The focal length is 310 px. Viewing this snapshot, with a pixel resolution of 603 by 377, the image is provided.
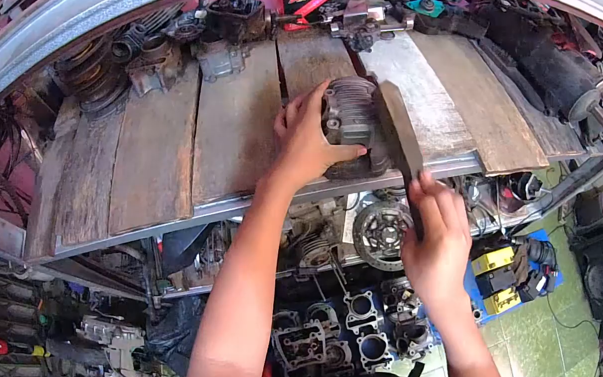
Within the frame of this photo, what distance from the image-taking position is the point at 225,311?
32.0cm

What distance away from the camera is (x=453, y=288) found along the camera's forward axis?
0.995 feet

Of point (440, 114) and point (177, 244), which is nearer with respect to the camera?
point (440, 114)

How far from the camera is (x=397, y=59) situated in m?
0.62

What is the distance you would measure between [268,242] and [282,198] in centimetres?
6.1

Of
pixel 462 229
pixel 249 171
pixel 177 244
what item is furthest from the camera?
pixel 177 244

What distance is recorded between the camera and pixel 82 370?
120.1 cm

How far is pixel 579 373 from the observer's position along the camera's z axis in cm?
100.5

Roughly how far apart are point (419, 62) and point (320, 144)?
37.4 cm

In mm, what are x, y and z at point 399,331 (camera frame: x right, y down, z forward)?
(293, 432, 830)

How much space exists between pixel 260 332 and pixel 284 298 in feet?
4.39

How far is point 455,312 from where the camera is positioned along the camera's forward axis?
30.3cm

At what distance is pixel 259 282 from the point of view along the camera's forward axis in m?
0.35

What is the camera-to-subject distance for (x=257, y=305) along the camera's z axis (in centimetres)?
34.0

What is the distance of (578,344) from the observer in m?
1.10

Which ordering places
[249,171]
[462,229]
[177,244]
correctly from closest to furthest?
[462,229], [249,171], [177,244]

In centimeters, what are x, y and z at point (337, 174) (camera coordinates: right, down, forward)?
(5.8, -2.2, 49.5)

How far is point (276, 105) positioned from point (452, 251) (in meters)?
0.42

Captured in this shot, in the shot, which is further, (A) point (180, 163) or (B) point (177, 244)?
(B) point (177, 244)

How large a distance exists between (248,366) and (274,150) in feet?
1.10

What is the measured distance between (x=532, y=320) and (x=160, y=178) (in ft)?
6.11

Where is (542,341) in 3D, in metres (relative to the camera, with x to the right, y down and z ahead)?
(1.344, 0.829, 1.168)
